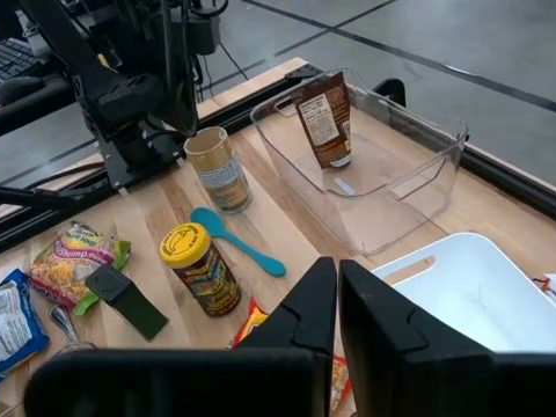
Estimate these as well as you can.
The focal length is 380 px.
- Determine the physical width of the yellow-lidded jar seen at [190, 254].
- About 4.4 centimeters.
